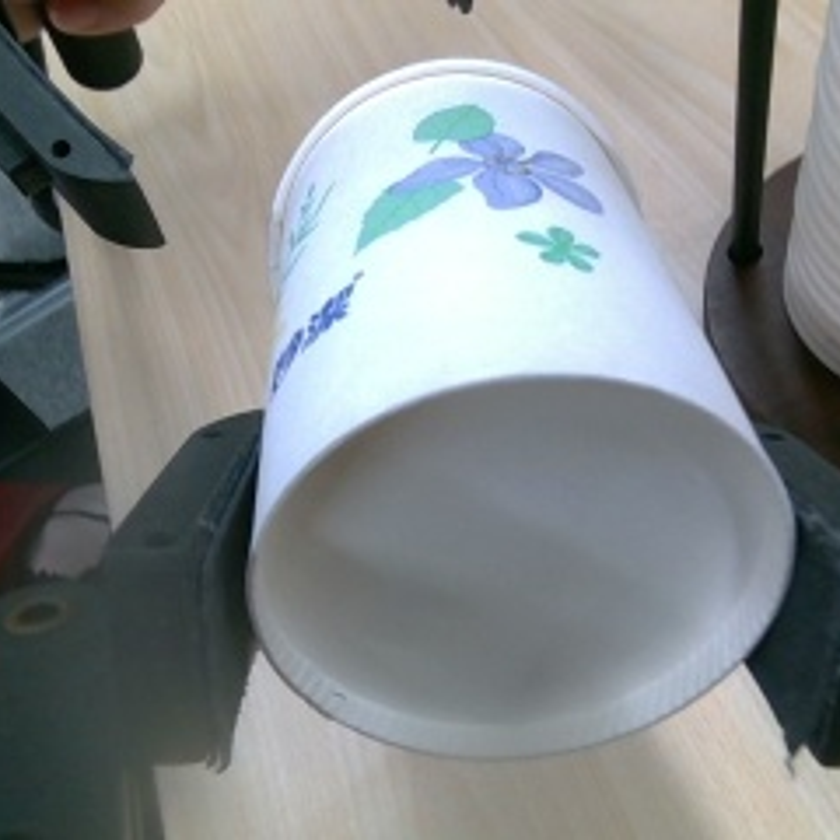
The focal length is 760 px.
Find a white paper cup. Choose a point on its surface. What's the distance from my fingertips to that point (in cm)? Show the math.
Where the fingertips would meet: at (475, 463), depth: about 11.2 cm
White paper cup: at (523, 537), depth: about 6.3 cm
Forward = object depth - fingertip depth = 6.3 - 11.2 = -4.9 cm
Right of the fingertips: about 0.0 cm
Down from the fingertips: about 0.3 cm
Straight-line distance = sqrt(forward^2 + right^2 + down^2) = sqrt((-4.9)^2 + 0.0^2 + 0.3^2) = 4.9 cm
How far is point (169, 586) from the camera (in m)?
0.058
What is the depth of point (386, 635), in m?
0.068
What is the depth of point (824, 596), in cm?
6.6
